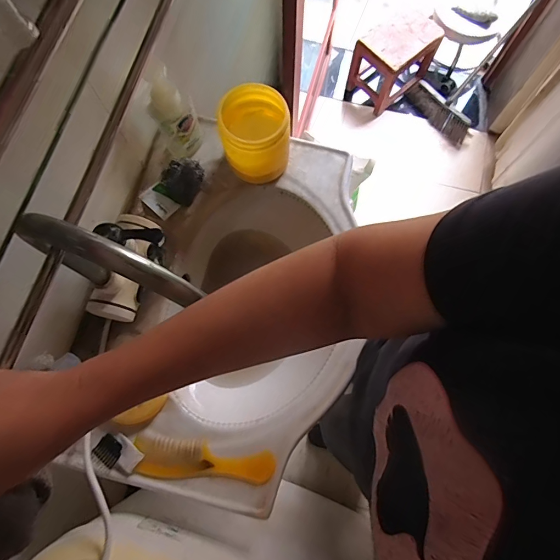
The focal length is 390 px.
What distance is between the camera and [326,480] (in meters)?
1.23

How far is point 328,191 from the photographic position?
0.67 meters

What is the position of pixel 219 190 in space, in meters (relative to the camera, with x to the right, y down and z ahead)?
(-0.105, -0.157, 0.680)

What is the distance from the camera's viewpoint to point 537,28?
1296 millimetres

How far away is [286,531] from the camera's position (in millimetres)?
704

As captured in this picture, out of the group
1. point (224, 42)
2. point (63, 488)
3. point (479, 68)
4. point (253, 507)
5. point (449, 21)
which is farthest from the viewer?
point (479, 68)

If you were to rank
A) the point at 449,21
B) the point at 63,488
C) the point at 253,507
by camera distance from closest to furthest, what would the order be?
the point at 253,507
the point at 63,488
the point at 449,21

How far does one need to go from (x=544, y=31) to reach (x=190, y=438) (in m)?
1.67

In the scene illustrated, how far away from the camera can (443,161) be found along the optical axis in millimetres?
1546

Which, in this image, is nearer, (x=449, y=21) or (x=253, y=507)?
(x=253, y=507)

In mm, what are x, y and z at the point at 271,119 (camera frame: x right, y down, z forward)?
(-14, -275, 662)

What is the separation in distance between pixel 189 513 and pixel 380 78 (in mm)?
1693

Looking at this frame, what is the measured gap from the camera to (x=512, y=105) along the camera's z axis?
4.504 feet

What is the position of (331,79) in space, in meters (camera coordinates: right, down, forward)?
(0.225, -0.867, 1.666)

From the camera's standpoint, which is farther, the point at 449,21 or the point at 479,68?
the point at 479,68

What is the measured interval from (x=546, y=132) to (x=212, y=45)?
1.08 m

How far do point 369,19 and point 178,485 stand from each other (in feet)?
6.78

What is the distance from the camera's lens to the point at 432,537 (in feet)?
0.68

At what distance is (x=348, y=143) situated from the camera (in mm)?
1623

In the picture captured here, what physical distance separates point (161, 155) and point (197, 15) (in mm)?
648

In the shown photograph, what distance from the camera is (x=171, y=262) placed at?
646 millimetres

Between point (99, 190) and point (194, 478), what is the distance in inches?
16.93

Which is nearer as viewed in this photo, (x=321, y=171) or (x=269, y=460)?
(x=269, y=460)
